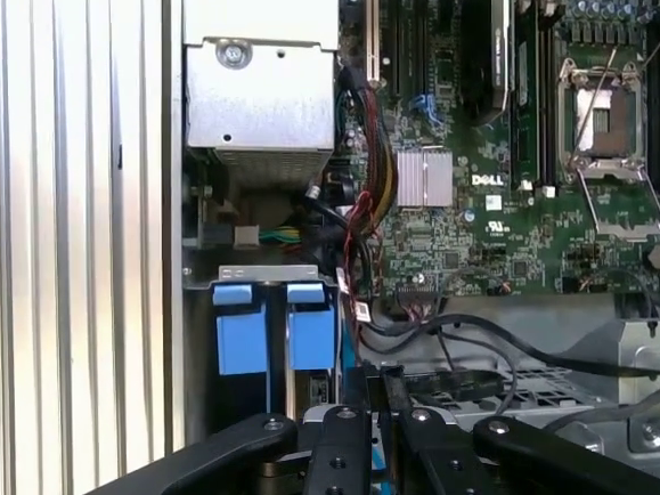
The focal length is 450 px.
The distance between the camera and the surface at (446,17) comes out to 34.9 cm.
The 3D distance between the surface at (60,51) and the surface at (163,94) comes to 21.4 cm.
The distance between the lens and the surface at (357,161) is 34.2 cm.
